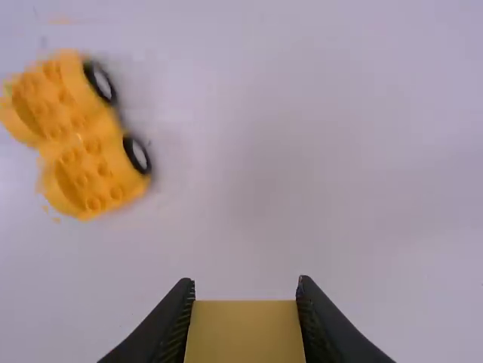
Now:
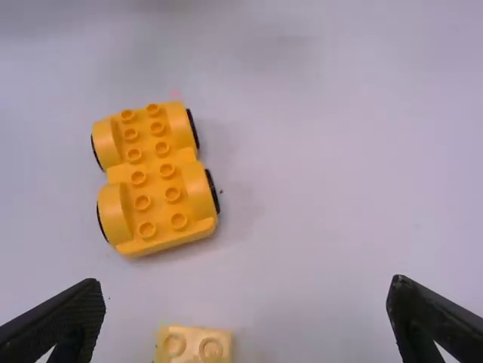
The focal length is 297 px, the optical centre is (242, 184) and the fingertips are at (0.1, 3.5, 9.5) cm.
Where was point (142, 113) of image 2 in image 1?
[42, 82]
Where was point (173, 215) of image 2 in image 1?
[110, 188]
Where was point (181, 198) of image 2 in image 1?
[111, 172]
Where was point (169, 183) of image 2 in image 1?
[97, 157]
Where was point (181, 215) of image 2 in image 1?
[116, 188]
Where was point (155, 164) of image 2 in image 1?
[78, 138]
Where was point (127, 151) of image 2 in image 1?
[45, 129]
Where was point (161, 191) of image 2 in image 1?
[93, 166]
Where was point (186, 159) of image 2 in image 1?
[105, 129]
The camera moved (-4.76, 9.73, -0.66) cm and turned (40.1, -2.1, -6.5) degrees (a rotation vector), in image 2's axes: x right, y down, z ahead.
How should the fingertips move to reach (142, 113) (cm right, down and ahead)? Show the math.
Match in image 1: (42, 82)
Lens distortion: small
Without the rotation = (42, 82) rotated by (-40.1, 2.1, 6.5) degrees = (60, 277)
Disparity in y = 277 - 113 = 164 px
Pixels from centre = 277 - 184 = 93 px
Depth = (focal length × move down - pixels from centre × move ahead) / disparity = (297 × 9.73 - 93 × (-0.66)) / 164 = (2889.81 - (-61.38)) / 164 = 2951.19 / 164 = 18.0 cm
Right of the camera = (x - centre x) × depth / focal length = (142 - 242) × 18.0 / 297 = -6.1 cm
Down from the camera = (y - centre y) × depth / focal length = (113 - 184) × 18.0 / 297 = -4.3 cm
Offset = (right, down, depth) - fingertips = (-6.1, -4.3, 18.0) - (0.1, 3.5, 9.5) = (-6.2, -7.8, 8.5) cm
Would closing now pinch that exact spot? no
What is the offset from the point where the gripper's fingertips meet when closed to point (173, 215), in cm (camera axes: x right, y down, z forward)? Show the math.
Match in image 1: (110, 188)
Lens distortion: small
Without the rotation = (110, 188) rotated by (-40.1, 2.1, 6.5) degrees = (73, 415)
Disparity in y = 415 - 215 = 200 px
Pixels from centre = 415 - 184 = 231 px
Depth = (focal length × move down - pixels from centre × move ahead) / disparity = (297 × 9.73 - 231 × (-0.66)) / 200 = (2889.81 - (-152.46)) / 200 = 3042.27 / 200 = 15.2 cm
Right of the camera = (x - centre x) × depth / focal length = (173 - 242) × 15.2 / 297 = -3.5 cm
Down from the camera = (y - centre y) × depth / focal length = (215 - 184) × 15.2 / 297 = 1.6 cm
Offset = (right, down, depth) - fingertips = (-3.5, 1.6, 15.2) - (0.1, 3.5, 9.5) = (-3.6, -1.9, 5.7) cm
Would closing now pinch that exact spot? no
